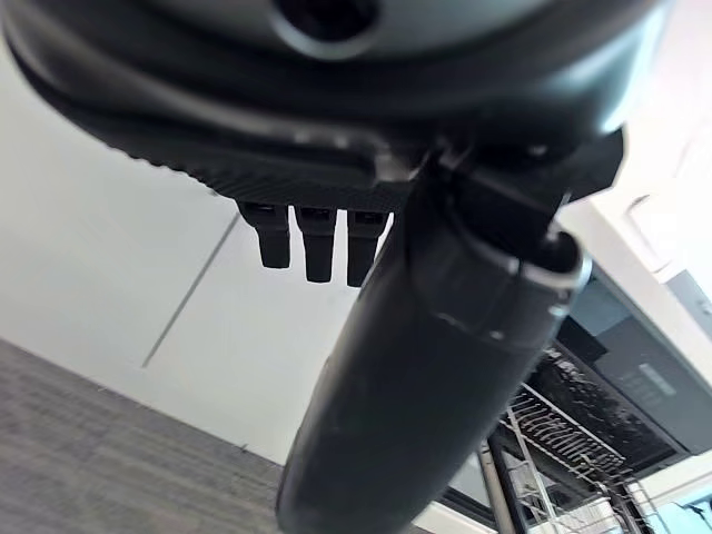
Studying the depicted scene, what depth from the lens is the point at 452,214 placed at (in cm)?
5.3

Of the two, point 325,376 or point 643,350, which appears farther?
point 643,350

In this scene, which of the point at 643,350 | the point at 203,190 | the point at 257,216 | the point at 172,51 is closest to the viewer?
the point at 172,51

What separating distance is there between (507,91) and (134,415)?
2.774 ft

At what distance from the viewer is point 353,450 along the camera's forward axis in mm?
70

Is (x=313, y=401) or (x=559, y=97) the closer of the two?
(x=559, y=97)

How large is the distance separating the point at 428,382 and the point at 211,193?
1.456 ft

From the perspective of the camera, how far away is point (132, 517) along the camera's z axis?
55.6 centimetres

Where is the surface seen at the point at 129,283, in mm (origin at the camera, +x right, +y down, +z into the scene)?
(-368, 3, 514)

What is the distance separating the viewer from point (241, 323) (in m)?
0.556

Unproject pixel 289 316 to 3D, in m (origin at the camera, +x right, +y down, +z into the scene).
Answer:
(-0.132, 0.057, 0.546)

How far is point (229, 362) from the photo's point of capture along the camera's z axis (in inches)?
23.85

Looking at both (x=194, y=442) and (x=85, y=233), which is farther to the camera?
(x=194, y=442)

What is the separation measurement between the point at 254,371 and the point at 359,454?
0.603m

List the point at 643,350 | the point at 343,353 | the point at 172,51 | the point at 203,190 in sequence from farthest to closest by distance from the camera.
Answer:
the point at 643,350, the point at 203,190, the point at 343,353, the point at 172,51

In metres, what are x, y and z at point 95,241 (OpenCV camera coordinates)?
(-0.389, -0.055, 0.475)

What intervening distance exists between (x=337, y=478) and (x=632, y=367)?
2.376 ft

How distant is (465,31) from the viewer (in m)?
0.038

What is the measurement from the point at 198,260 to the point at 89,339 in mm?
285

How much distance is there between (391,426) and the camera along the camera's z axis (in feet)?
0.215

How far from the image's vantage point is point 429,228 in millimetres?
55

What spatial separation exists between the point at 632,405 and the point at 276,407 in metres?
0.705

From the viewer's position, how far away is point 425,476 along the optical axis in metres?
0.070
